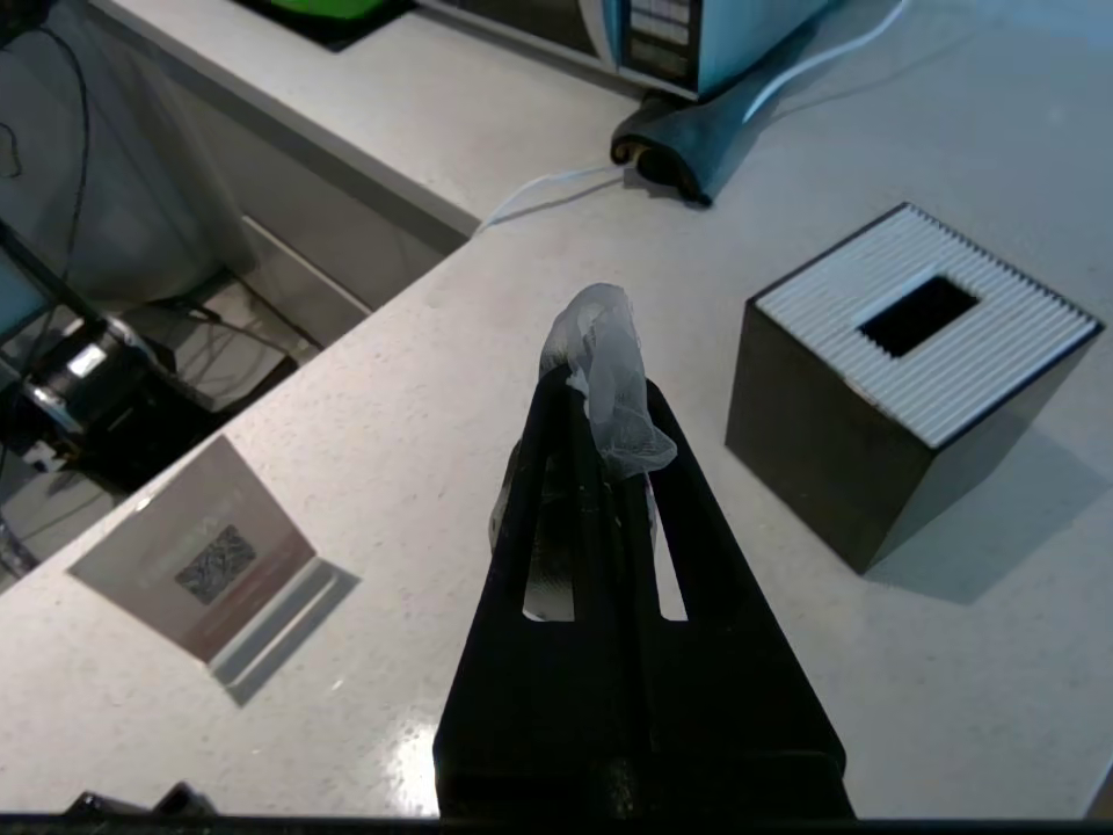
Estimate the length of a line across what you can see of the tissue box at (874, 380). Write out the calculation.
Real span ≈ 19.1 cm
Opposite edges: (771, 487), (995, 257)
Apparent span = √((995 - 771)² + (487 - 257)²) = 321 px
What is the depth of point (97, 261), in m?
1.60
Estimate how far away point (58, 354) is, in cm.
121.8
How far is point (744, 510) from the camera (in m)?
0.52
